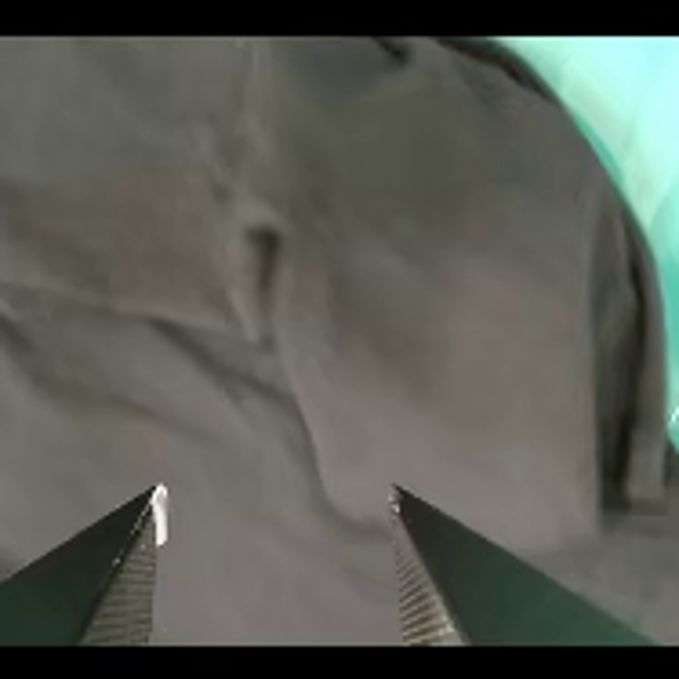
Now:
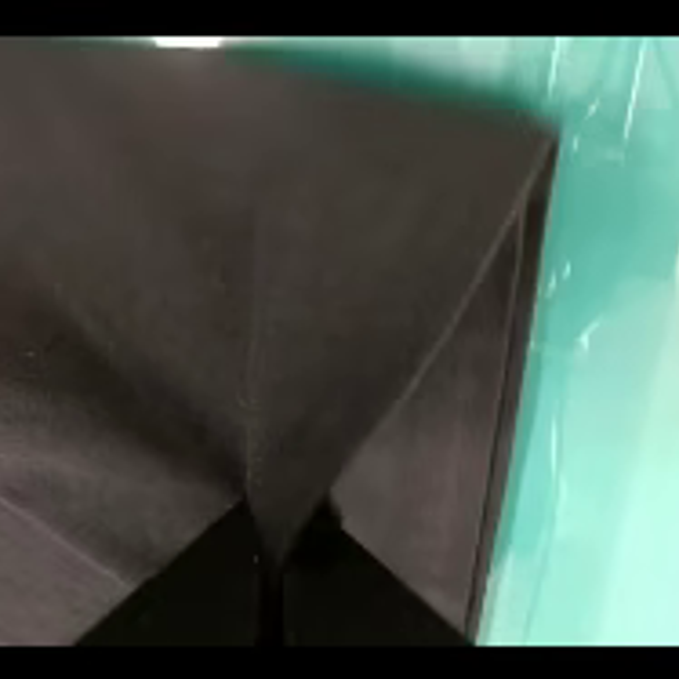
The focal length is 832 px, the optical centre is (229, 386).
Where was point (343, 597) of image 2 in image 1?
on the gripper
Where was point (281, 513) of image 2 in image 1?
on the gripper
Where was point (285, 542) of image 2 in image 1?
on the gripper
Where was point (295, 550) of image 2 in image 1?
on the gripper
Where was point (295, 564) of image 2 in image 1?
on the gripper
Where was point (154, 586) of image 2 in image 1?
on the gripper
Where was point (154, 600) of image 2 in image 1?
on the gripper
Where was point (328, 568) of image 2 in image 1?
on the gripper
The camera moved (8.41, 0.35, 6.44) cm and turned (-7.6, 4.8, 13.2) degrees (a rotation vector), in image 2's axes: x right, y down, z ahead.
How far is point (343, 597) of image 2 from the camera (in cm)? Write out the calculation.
Same point in image 1: it moves with the camera, so can't triangulate
Depth by eye ≈ 13.8 cm
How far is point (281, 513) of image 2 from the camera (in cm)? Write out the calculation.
Same point in image 1: it moves with the camera, so can't triangulate
Depth by eye ≈ 18.3 cm
